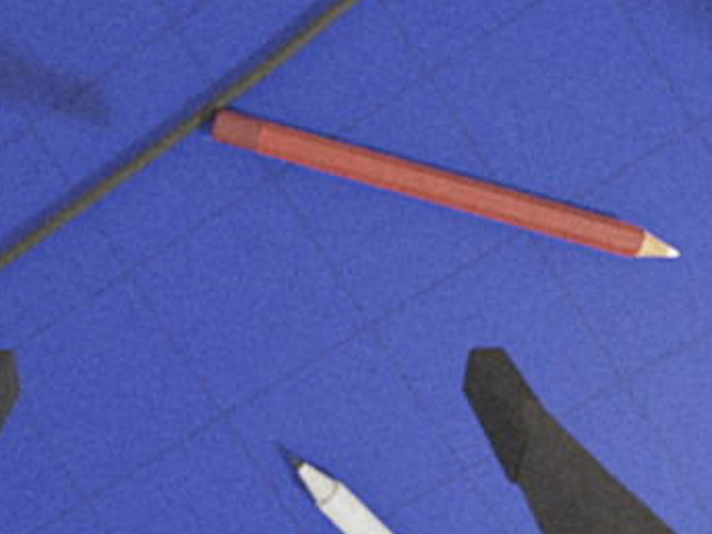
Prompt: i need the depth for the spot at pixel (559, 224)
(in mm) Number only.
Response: 194

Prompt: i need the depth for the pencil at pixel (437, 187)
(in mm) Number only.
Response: 189

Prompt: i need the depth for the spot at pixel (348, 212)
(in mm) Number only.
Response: 197

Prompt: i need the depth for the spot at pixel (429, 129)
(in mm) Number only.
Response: 196

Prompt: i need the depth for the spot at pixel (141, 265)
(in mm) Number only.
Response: 192

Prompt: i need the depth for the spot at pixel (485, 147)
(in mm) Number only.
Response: 198

